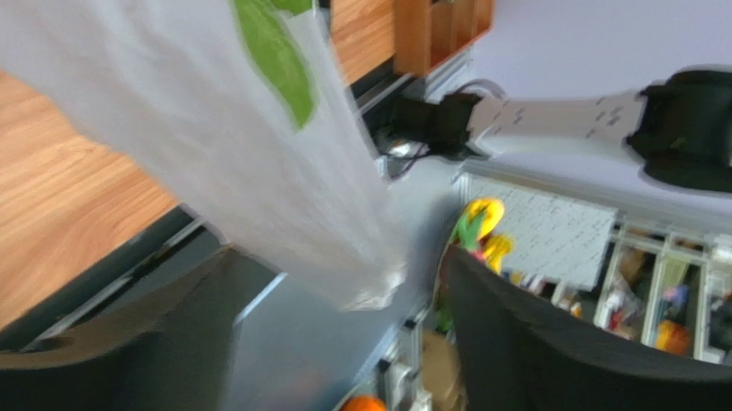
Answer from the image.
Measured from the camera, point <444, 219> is 102 cm away.
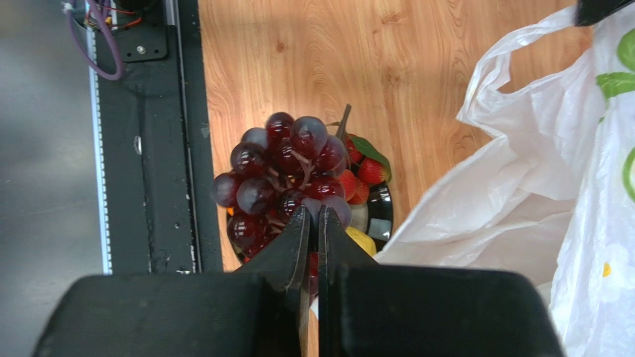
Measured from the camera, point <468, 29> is 47 cm away.
